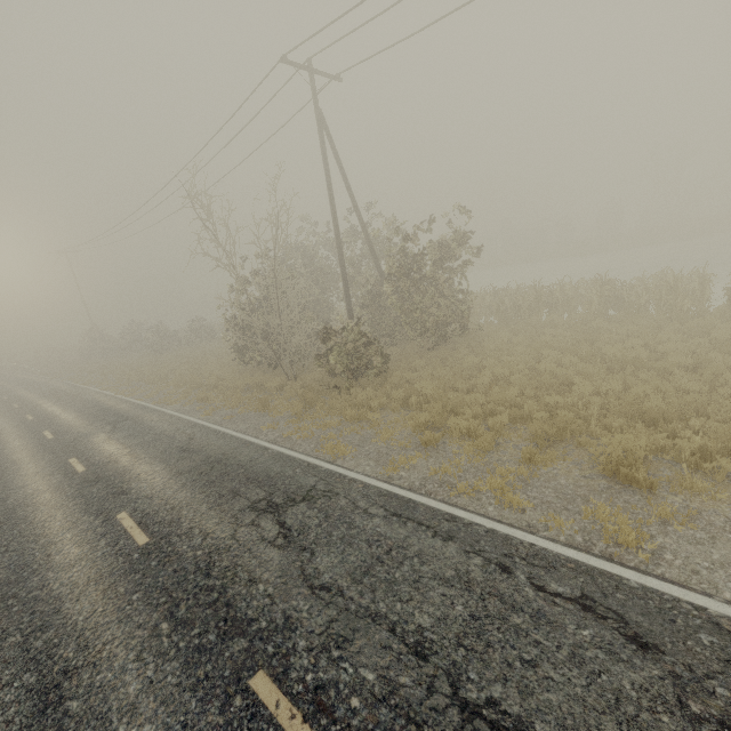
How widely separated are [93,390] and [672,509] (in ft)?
94.0

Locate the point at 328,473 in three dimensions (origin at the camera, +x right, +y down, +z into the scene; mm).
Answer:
(-841, 2446, 8281)

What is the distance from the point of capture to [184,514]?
771cm

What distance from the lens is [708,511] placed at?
546 centimetres

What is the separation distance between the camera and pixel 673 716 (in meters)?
3.22

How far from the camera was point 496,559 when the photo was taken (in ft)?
17.0

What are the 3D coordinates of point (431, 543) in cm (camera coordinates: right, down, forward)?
(102, 276, 569)

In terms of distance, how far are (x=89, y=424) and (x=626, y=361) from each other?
20208mm

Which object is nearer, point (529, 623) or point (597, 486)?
point (529, 623)

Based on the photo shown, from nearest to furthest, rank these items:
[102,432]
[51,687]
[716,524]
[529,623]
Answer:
1. [529,623]
2. [51,687]
3. [716,524]
4. [102,432]

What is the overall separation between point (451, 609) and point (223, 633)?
3022 mm

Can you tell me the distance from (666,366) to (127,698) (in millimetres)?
12715

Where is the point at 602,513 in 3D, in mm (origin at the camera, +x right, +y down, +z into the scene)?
(3665, 2287, 5652)

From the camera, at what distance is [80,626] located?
547 centimetres

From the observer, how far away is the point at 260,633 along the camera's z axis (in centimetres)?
474

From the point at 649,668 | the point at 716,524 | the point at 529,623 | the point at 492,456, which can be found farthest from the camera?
the point at 492,456

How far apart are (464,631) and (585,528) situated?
8.74 ft

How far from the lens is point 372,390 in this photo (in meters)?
12.8

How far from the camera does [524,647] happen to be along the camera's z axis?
3986 mm

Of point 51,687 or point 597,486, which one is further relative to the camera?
point 597,486

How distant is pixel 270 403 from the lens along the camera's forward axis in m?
14.0

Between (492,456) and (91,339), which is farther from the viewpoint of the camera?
(91,339)
